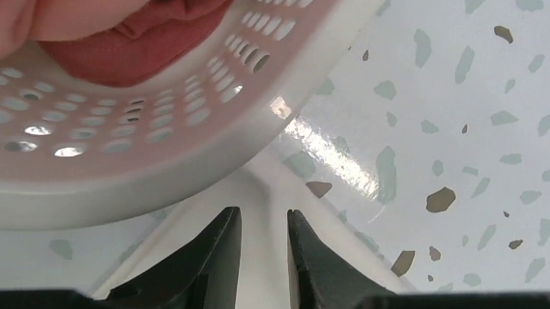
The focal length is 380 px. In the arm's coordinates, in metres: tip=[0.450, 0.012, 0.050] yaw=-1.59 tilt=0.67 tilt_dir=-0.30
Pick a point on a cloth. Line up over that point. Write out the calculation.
Cloth: at (119, 57)
Spot straight below the gripper: (249, 190)
Error right in the image ≈ -0.051 m
Error up in the image ≈ 0.061 m
Image right, in the arm's axes = (cos(yaw), sin(yaw)) = (cos(-1.59), sin(-1.59)) = (-0.019, -1.000)
Image up, in the arm's axes = (-sin(yaw), cos(yaw)) = (1.000, -0.019)
Move = error right · image right + error up · image up = -0.051 · (-0.019, -1.000) + 0.061 · (1.000, -0.019) = (0.062, 0.050) m
Goal = tip + move = (0.450, 0.012) + (0.062, 0.050) = (0.512, 0.062) m
Distance to move = √(0.062² + 0.050²) = 0.080 m
Lined up to begin with (within 0.02 m)? 0.080 ≥ 0.02, so no
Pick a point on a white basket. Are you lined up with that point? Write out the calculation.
White basket: at (68, 152)
Spot straight below the gripper: (249, 190)
Error right in the image ≈ -0.057 m
Error up in the image ≈ 0.035 m
Image right, in the arm's axes = (cos(yaw), sin(yaw)) = (cos(-1.59), sin(-1.59)) = (-0.019, -1.000)
Image up, in the arm's axes = (-sin(yaw), cos(yaw)) = (1.000, -0.019)
Move = error right · image right + error up · image up = -0.057 · (-0.019, -1.000) + 0.035 · (1.000, -0.019) = (0.036, 0.056) m
Goal = tip + move = (0.450, 0.012) + (0.036, 0.056) = (0.486, 0.068) m
Distance to move = √(0.036² + 0.056²) = 0.067 m
Lined up (within 0.02 m)? 0.067 ≥ 0.02, so no
